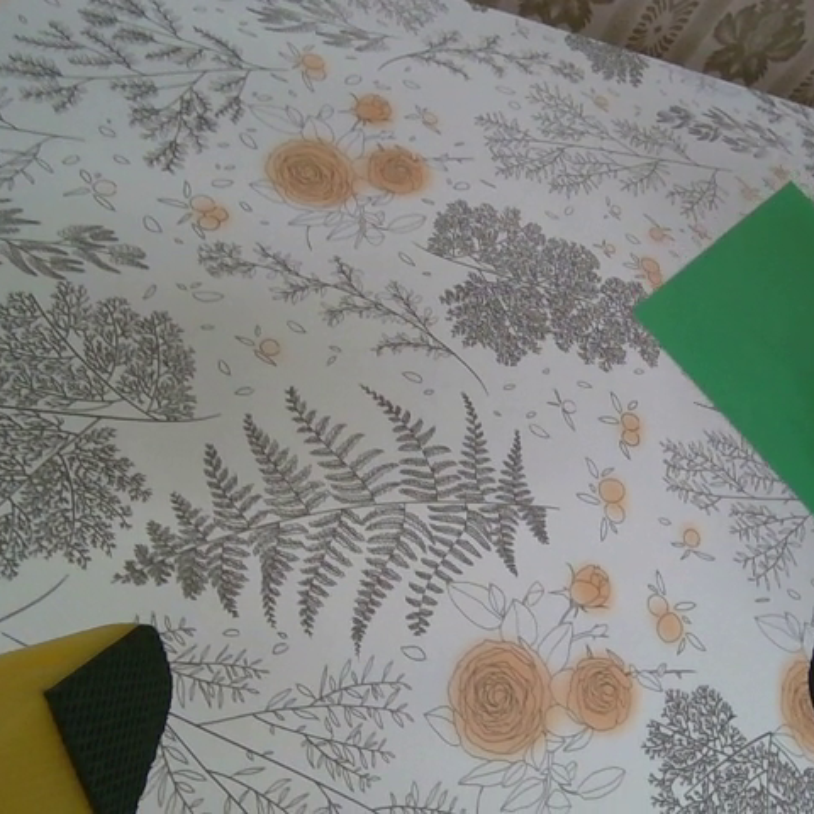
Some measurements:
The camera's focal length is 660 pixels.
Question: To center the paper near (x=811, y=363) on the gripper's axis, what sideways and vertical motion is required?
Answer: right by 18.4 cm, down by 6.6 cm

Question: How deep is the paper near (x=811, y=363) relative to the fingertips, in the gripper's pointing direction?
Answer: 27.2 cm

